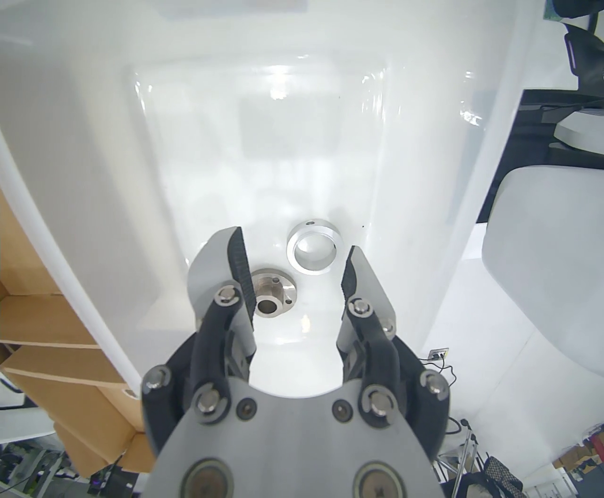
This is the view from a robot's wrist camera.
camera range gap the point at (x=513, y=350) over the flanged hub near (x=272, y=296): 1430 mm
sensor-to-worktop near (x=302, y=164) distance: 171 mm
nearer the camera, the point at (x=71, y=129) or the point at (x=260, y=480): the point at (x=260, y=480)
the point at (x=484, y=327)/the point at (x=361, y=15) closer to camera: the point at (x=361, y=15)
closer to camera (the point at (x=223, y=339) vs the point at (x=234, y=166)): the point at (x=223, y=339)
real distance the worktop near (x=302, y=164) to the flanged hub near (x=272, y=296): 117 mm
